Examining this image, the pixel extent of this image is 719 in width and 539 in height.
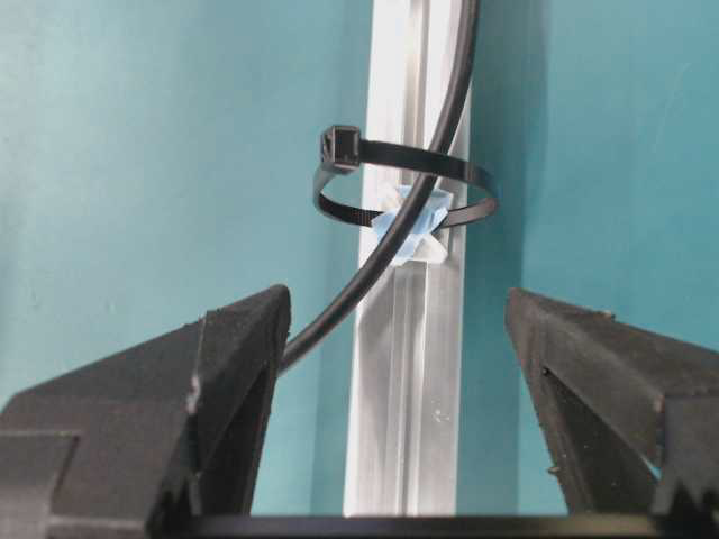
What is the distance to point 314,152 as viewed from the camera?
239 mm

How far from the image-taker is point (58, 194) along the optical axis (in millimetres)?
239

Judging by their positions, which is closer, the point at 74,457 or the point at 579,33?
the point at 74,457

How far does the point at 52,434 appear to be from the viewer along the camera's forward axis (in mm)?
73

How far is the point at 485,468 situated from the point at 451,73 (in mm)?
117

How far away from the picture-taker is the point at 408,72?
0.21 metres

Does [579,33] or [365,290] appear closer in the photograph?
[365,290]

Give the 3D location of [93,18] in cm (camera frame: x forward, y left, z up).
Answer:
(25.0, 8.9, 9.0)

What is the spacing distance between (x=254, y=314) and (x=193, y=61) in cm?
15.7

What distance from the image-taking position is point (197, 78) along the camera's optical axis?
0.24 metres

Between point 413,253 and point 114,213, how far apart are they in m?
0.10

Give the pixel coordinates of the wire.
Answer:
[448,122]

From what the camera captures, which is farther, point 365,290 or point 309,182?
point 309,182

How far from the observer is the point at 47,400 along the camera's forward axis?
7.9 centimetres

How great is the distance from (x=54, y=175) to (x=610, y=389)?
7.95 inches

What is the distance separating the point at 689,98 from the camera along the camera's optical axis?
9.36 inches

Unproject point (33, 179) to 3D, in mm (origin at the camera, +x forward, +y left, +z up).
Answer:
(240, 106, 33)

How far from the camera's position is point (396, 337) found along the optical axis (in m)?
0.20
